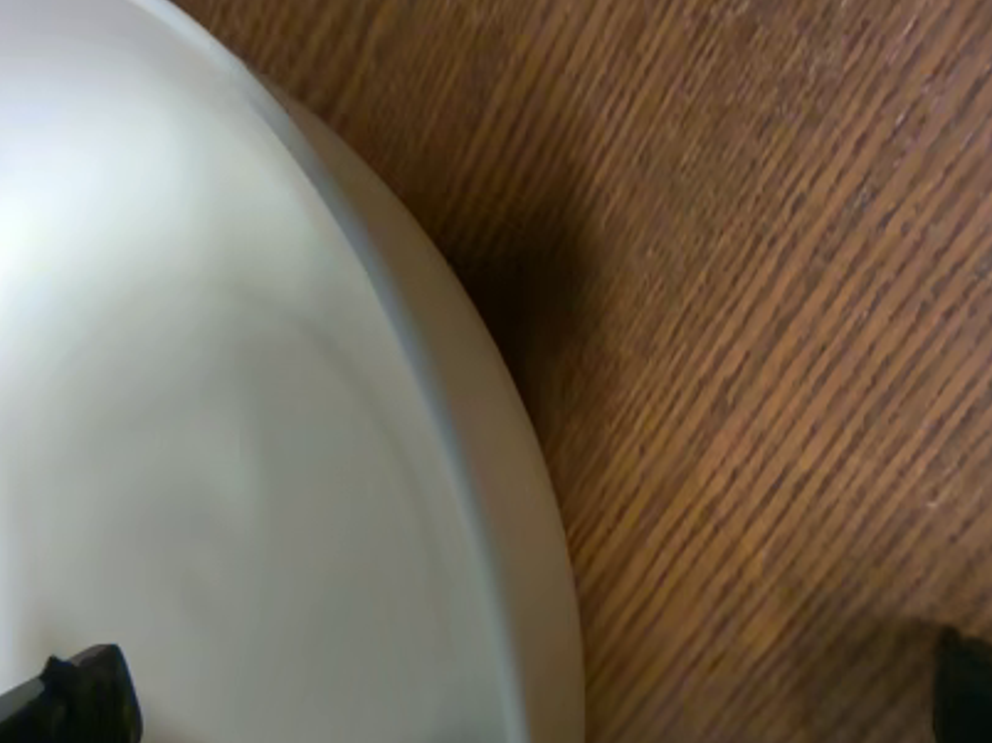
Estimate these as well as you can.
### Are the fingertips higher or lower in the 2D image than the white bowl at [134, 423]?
The fingertips are lower in the 2D image.

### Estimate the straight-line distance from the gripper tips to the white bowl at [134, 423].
4.5 inches away.

